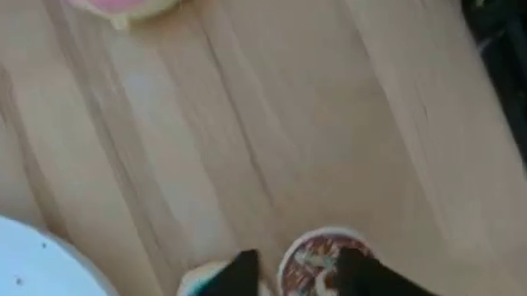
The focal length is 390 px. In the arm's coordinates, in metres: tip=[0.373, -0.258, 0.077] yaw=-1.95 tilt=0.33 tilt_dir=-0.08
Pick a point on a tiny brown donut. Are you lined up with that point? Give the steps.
Tiny brown donut: at (318, 284)
Going straight down, the gripper lands at: (296, 223)
Error right in the image ≈ 0.009 m
Error up in the image ≈ -0.026 m
Image right, in the arm's axes = (cos(yaw), sin(yaw)) = (cos(-1.95), sin(-1.95)) = (-0.370, -0.929)
Image up, in the arm's axes = (-sin(yaw), cos(yaw)) = (0.929, -0.370)
Move = error right * image right + error up * image up = 0.009 * (-0.370, -0.929) + (-0.026) * (0.929, -0.370) = (-0.027, 0.001) m
Target = tip + move = (0.373, -0.258) + (-0.027, 0.001) = (0.346, -0.257) m
Distance to move = sqrt((-0.027)^2 + 0.001^2) = 0.027 m
Lined up (within 0.02 m)? 0.027 >= 0.02, so no
